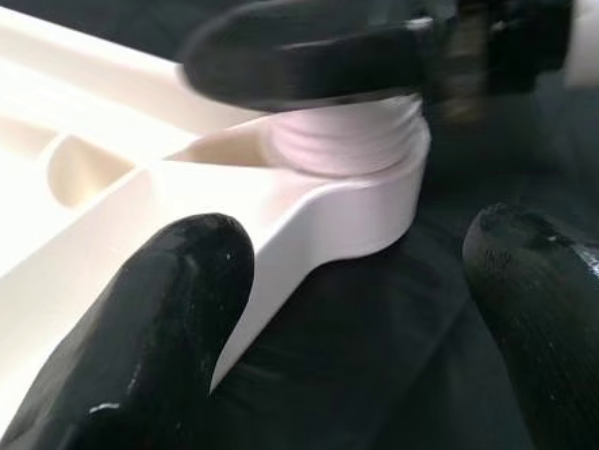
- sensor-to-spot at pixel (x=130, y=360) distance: 6 centimeters
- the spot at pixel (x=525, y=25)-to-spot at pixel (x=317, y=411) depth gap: 3 centimeters
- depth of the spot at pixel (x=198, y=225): 9 centimeters
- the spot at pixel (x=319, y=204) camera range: 17 centimeters
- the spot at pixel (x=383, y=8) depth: 11 centimeters
